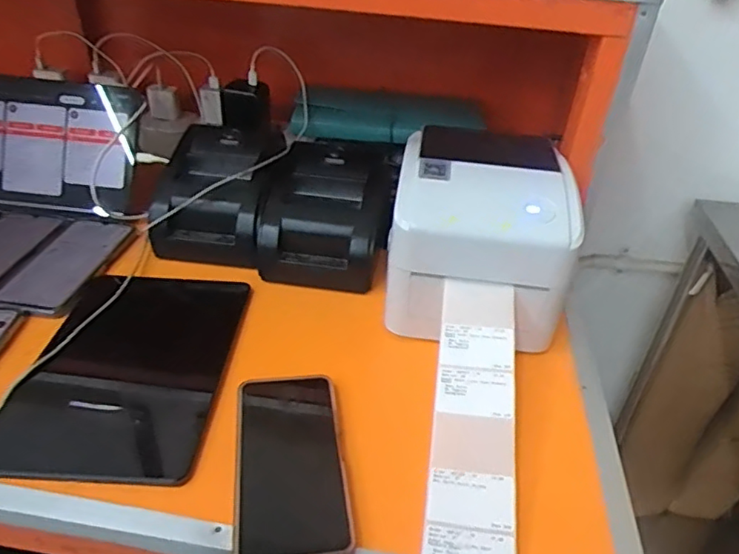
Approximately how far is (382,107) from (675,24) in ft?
1.380

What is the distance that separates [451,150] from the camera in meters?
0.590

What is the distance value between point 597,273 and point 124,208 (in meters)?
0.778

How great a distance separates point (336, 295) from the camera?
0.641 metres

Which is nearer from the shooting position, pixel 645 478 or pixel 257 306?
pixel 257 306

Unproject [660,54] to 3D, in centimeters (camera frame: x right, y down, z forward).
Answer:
(41.5, -31.8, 83.4)

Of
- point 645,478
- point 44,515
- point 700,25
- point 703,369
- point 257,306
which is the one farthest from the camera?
point 645,478

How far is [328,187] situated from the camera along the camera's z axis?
26.50 inches

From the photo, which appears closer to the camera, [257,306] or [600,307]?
[257,306]

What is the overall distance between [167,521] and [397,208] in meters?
0.311

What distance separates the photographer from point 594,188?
0.953 metres

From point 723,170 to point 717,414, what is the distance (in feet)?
1.413

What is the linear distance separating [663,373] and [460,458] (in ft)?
2.481

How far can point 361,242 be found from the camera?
2.057 feet

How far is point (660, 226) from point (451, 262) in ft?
2.092

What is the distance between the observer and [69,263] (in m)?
0.650

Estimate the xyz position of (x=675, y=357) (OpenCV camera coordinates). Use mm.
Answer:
(530, 139, 1010)

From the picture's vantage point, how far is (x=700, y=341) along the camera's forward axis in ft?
3.139

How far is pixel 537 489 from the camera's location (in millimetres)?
466

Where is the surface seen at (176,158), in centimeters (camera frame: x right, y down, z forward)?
(-22.5, -13.9, 68.8)

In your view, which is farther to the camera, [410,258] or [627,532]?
[410,258]

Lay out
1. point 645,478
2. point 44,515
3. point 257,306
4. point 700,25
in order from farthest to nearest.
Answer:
point 645,478 > point 700,25 > point 257,306 > point 44,515

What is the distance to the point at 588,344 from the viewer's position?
1098 millimetres
